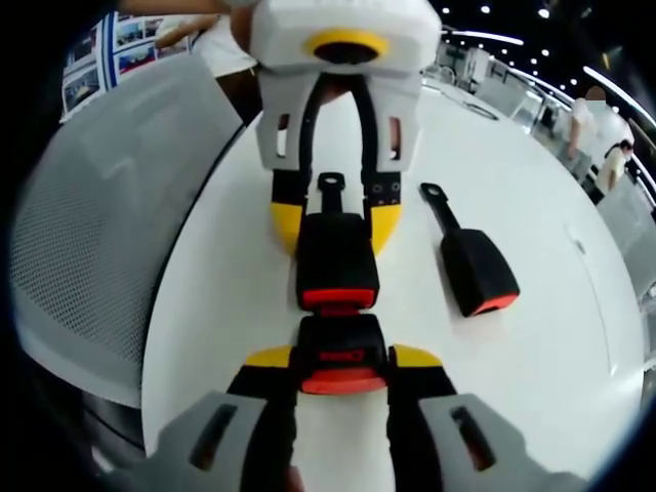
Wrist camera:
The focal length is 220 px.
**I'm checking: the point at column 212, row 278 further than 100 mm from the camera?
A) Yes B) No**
A

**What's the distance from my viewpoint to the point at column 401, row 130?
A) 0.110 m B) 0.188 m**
A

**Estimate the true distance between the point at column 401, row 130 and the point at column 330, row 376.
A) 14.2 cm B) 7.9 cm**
A

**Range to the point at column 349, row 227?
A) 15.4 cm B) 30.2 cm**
A

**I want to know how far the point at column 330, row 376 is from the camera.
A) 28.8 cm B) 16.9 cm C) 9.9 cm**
C

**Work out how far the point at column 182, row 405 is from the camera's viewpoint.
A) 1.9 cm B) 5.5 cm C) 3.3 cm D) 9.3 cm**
D

